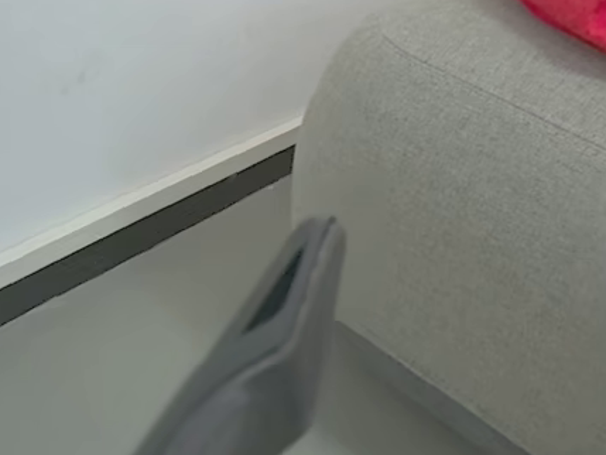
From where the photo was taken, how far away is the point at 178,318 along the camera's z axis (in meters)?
0.68

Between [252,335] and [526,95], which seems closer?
[252,335]

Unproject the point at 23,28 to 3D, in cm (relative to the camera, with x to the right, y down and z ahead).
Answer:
(-19.8, -14.5, 54.4)

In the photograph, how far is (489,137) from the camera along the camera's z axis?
38.7cm

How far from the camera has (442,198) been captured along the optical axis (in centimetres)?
41.1

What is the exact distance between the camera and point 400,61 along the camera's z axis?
42.9 cm

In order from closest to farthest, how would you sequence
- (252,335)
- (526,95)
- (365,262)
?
(252,335), (526,95), (365,262)

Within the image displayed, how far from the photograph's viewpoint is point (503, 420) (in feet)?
1.49

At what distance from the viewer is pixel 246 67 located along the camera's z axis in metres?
0.72

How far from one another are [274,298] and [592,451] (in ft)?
1.25

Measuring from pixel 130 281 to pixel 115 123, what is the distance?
15.9 centimetres

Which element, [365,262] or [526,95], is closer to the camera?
[526,95]

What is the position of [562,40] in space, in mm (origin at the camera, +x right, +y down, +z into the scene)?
(158, -115, 396)

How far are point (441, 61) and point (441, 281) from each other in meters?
0.14

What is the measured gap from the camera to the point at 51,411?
24.01 inches

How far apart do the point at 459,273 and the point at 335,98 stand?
14.6 cm

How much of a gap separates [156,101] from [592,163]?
42.9 cm

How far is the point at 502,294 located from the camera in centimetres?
40.3

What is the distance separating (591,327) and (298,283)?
0.32 metres

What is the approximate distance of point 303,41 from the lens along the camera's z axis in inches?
29.67

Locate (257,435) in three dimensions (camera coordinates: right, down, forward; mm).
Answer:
(-5, 23, 82)

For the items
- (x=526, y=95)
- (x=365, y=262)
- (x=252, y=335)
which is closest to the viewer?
(x=252, y=335)
